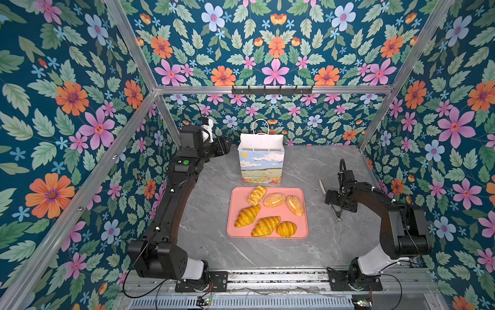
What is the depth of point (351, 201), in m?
0.76
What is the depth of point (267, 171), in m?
0.97
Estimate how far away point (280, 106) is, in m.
1.04
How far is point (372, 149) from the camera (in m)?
1.17
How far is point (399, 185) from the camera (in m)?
0.95
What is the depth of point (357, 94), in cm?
98.9
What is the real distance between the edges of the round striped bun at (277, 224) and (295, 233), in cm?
8.9
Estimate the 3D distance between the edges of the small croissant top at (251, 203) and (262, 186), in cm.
10.8
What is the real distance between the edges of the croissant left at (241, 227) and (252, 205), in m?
0.11
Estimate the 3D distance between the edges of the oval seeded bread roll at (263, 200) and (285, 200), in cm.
11.0
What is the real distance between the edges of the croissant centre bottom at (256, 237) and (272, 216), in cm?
11.6
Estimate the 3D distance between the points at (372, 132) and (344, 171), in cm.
53.5
